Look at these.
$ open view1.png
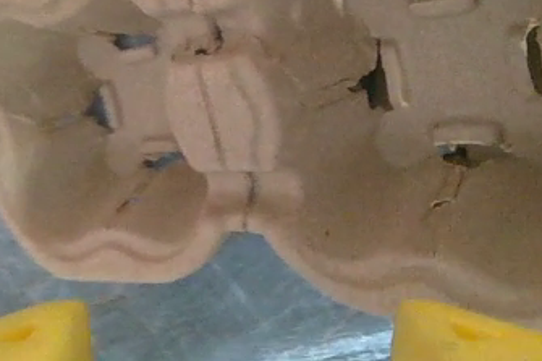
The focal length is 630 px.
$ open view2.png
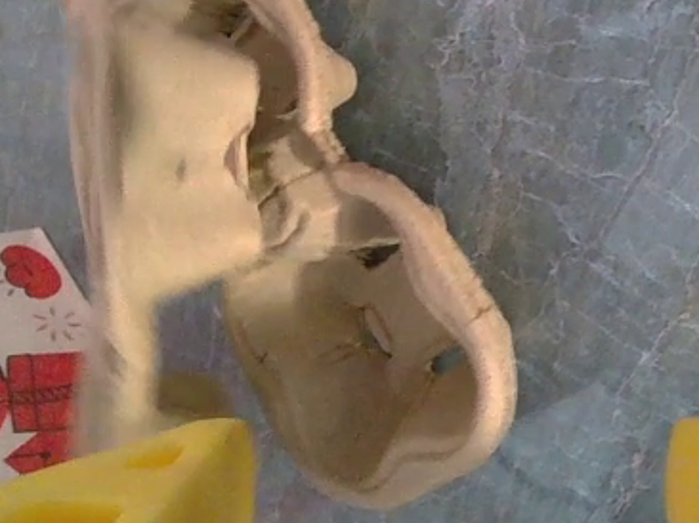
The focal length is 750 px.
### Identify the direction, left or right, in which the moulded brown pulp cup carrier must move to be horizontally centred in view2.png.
right

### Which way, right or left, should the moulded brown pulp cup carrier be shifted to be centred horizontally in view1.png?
left

